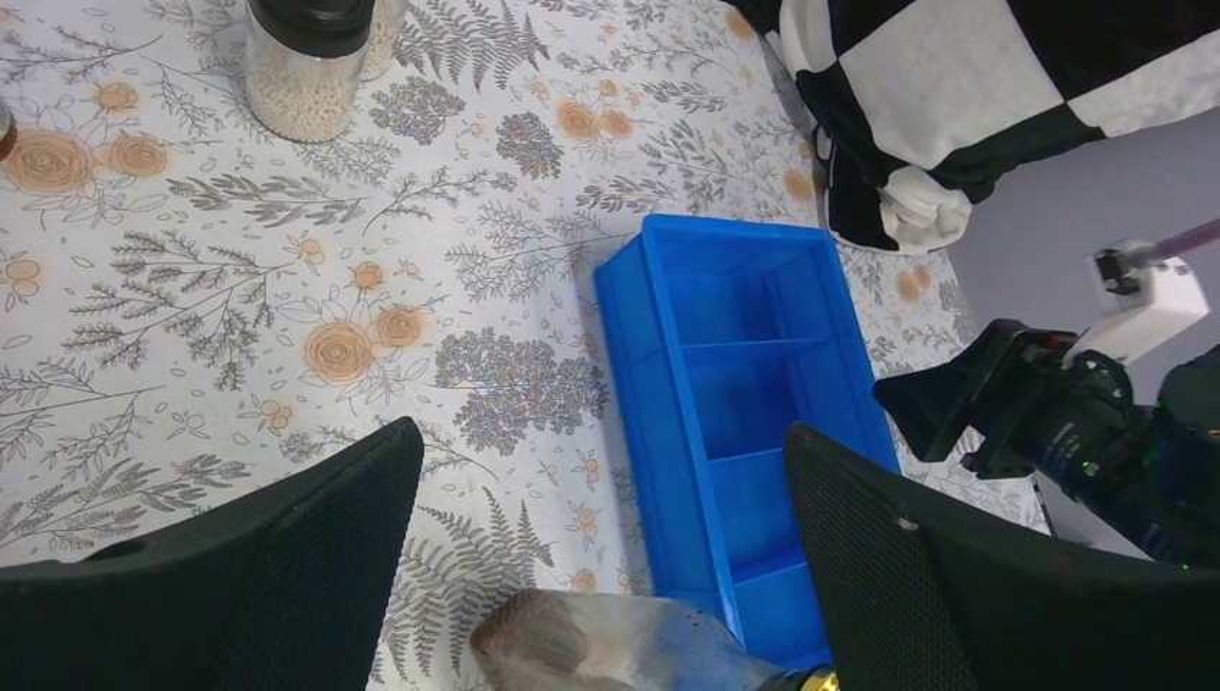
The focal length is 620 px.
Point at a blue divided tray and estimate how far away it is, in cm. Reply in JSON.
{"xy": [786, 349], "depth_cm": 51.6}
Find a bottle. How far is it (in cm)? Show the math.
Position in the image: (307, 43)
Edges: (247, 66), (360, 72)
Span in the image = √((360 - 247)² + (72 - 66)²) = 113 px
Physical span ≈ 6.4 cm
Distance = focal length · physical span / span in the image = 620 · 6.4 / 113 = 35.1 cm
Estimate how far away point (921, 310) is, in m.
0.714
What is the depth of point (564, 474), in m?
0.435
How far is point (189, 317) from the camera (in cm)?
34.9
